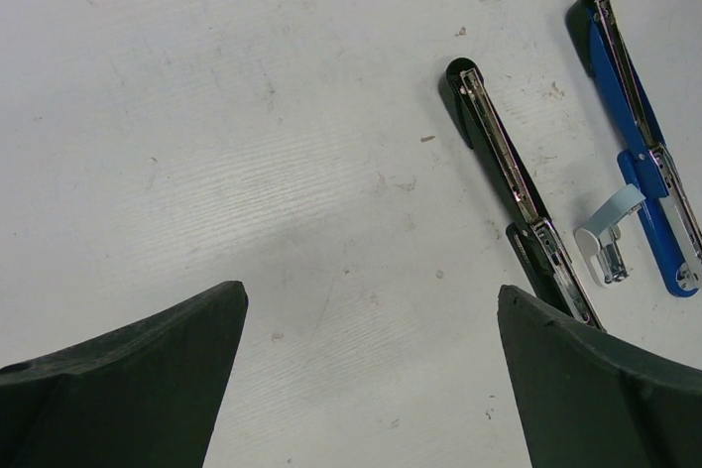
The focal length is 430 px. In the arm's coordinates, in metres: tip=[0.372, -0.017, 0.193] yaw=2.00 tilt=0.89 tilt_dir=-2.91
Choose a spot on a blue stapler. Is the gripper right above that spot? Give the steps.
Blue stapler: pixel (689, 270)
Spot straight below the gripper: (322, 260)
Gap right in the picture: about 0.333 m
Gap up in the picture: about -0.010 m
Picture right, in the arm's axes = (cos(yaw), sin(yaw)) = (cos(2.00), sin(2.00)) = (-0.416, 0.909)
Picture up, in the arm's axes = (-sin(yaw), cos(yaw)) = (-0.909, -0.416)
Move = gap right * picture right + gap up * picture up = 0.333 * (-0.416, 0.909) + (-0.010) * (-0.909, -0.416) = (-0.129, 0.307) m
Goal = tip + move = (0.372, -0.017) + (-0.129, 0.307) = (0.243, 0.290) m
Length of the move = sqrt((-0.129)^2 + 0.307^2) = 0.333 m
Lined up (within 0.02 m)? 0.333 >= 0.02, so no
